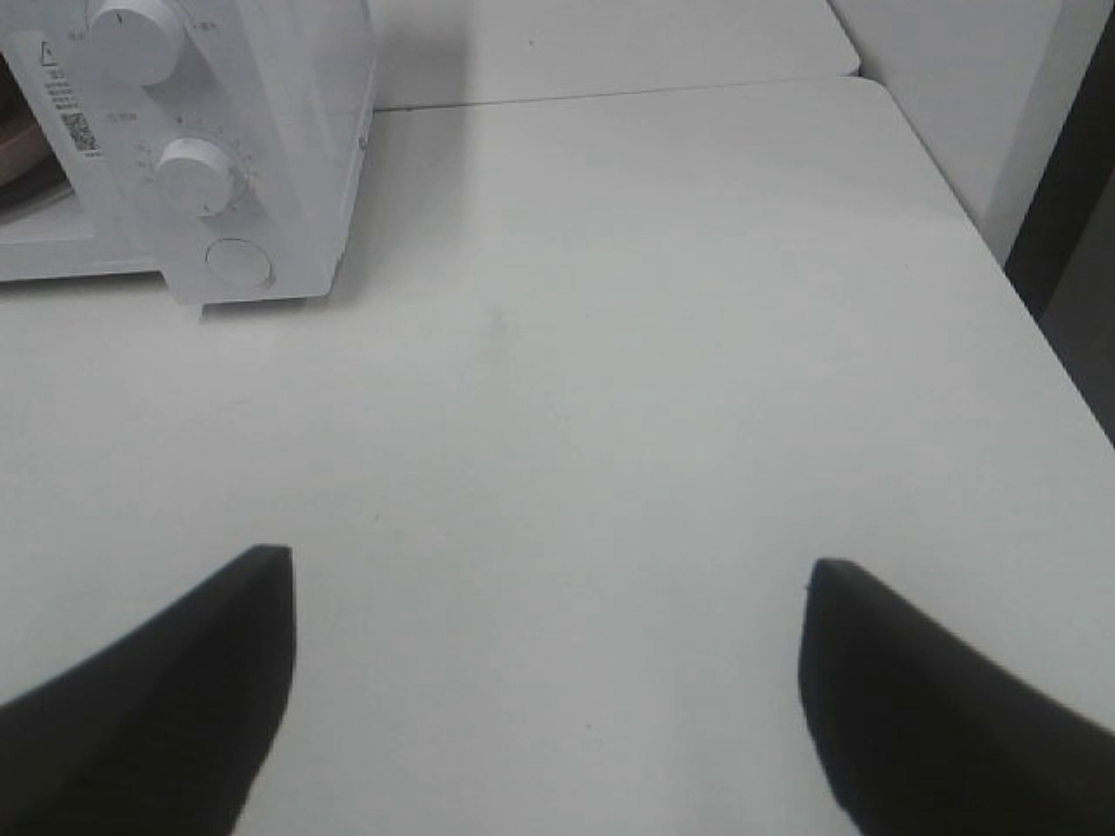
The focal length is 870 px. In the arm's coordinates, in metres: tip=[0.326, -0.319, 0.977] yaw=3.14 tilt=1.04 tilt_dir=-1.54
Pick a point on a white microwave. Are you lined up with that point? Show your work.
White microwave: at (288, 89)
Where the gripper would land if lowered straight down: below the image
Error right in the image ≈ -0.149 m
Error up in the image ≈ 0.372 m
Image right, in the arm's axes = (cos(yaw), sin(yaw)) = (cos(3.14), sin(3.14)) = (-1.000, 0.002)
Image up, in the arm's axes = (-sin(yaw), cos(yaw)) = (-0.002, -1.000)
Move = error right × image right + error up × image up = -0.149 × (-1.000, 0.002) + 0.372 × (-0.002, -1.000) = (0.148, -0.372) m
Goal = tip + move = (0.326, -0.319) + (0.148, -0.372) = (0.474, -0.691) m
Length of the move = √(0.148² + (-0.372)²) = 0.400 m
Lined up (within 0.02 m)? 0.400 ≥ 0.02, so no
